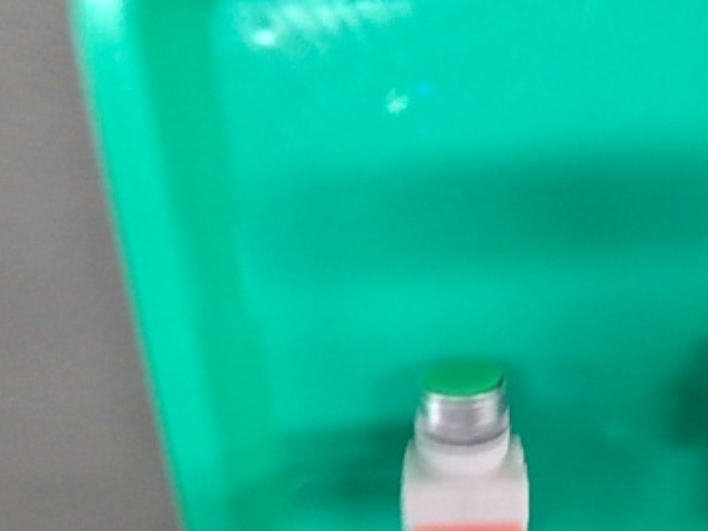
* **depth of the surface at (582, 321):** 23 cm.
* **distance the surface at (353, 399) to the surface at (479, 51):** 11 cm.
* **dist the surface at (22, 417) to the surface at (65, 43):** 12 cm.
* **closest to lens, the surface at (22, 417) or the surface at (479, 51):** The surface at (479, 51).
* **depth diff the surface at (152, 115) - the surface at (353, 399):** -5 cm.
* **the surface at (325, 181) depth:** 22 cm.
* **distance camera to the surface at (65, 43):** 22 cm.
